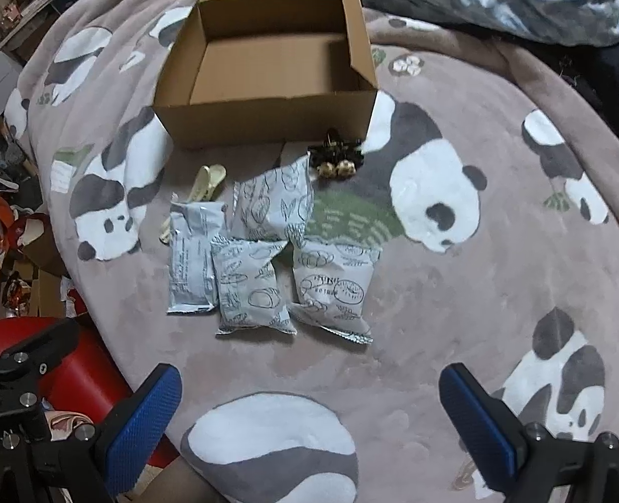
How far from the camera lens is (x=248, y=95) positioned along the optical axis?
0.384m

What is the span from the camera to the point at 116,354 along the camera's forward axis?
316 mm

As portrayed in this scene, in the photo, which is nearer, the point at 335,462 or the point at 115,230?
the point at 335,462

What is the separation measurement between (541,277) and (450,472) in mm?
240

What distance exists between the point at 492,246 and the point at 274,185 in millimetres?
248

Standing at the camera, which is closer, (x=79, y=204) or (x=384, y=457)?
(x=384, y=457)

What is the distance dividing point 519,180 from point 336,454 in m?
0.384

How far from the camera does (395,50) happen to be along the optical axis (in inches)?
15.66

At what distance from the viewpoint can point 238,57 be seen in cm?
41.1

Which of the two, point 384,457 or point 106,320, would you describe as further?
point 106,320

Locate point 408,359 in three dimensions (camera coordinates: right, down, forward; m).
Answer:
(0.100, 0.107, 0.284)

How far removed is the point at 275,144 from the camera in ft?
1.167

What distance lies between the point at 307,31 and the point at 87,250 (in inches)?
18.92

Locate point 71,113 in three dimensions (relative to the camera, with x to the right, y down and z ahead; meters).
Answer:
(-0.456, -0.274, 0.416)

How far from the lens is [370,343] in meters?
0.293

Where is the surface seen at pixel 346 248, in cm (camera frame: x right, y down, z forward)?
(3.8, -0.3, 31.7)

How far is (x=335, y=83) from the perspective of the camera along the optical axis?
378 mm

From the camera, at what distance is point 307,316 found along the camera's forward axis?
1.001ft

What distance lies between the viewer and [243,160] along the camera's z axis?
35.5cm

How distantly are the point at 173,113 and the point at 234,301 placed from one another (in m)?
0.212

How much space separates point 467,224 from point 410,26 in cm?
34.4
